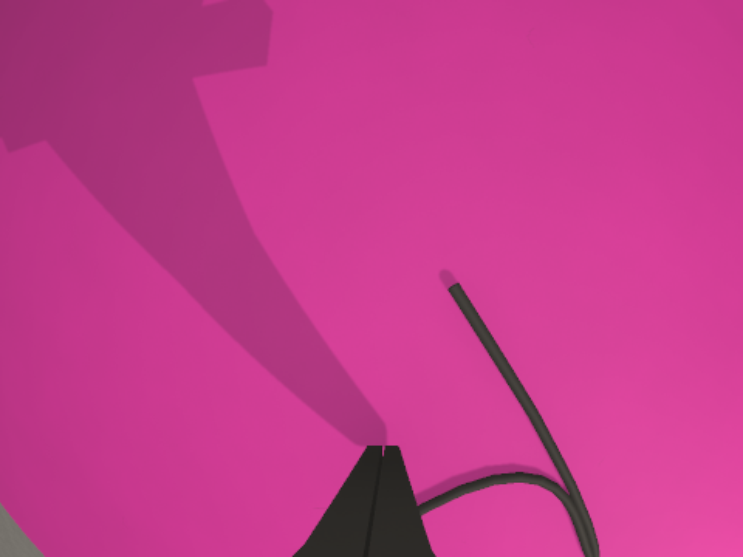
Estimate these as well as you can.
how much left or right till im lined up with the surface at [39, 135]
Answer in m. Left 0.154m
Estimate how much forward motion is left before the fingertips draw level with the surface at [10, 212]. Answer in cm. Approx. 0.7cm
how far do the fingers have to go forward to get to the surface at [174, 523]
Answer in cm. Approx. 0.5cm
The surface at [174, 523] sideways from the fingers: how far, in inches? Left 3.7in
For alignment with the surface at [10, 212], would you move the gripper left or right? Left
